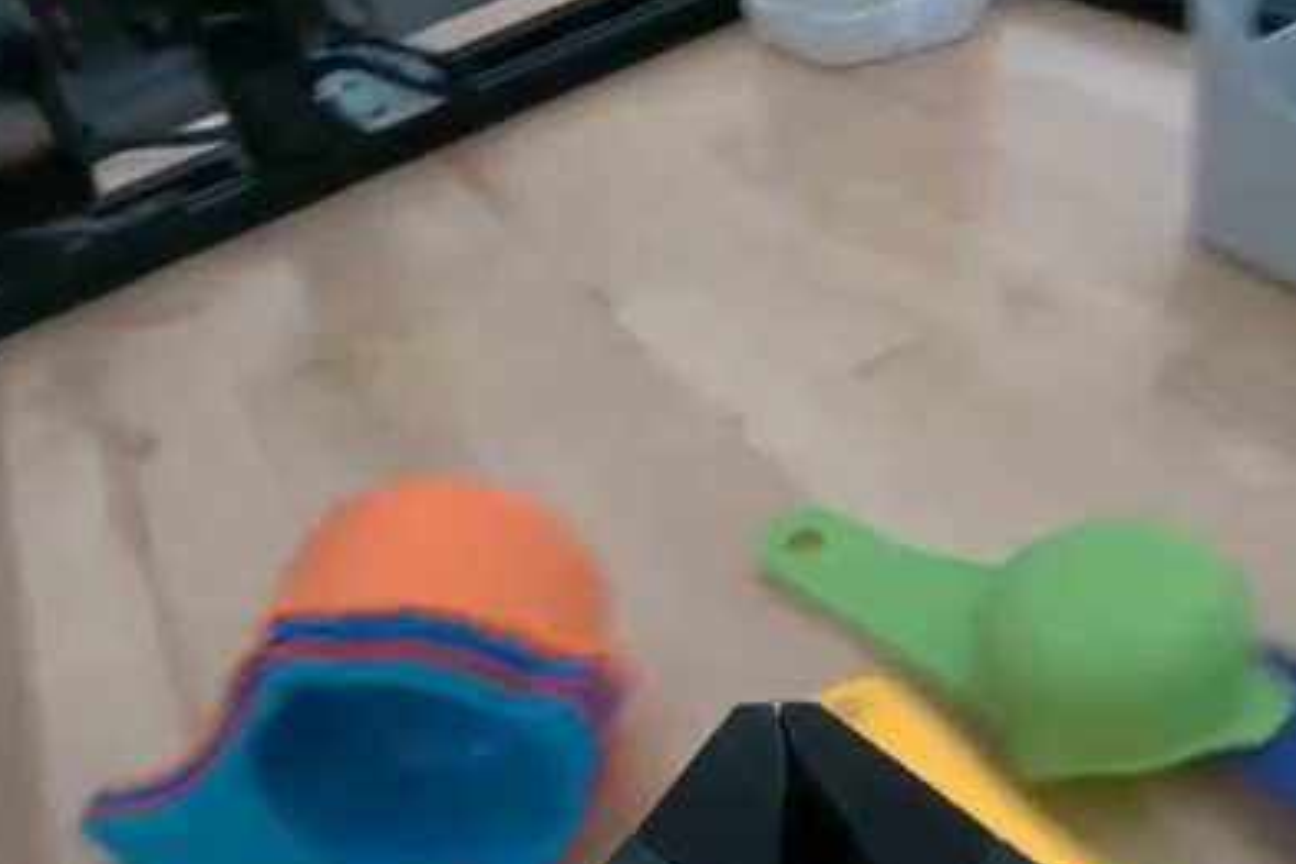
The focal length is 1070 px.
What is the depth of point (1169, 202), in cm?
38.2
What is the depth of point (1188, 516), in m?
0.28
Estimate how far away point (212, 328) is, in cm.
46.4
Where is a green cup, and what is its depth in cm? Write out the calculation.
Location: (1083, 644)
Opposite edges: (1022, 776), (1032, 545)
Size in pixels = √((1032 - 1022)² + (776 - 545)²) = 231 px
Real size ≈ 5.2 cm
Distance = focal length · real size / size in pixels = 1070 · 5.2 / 231 = 24.1 cm
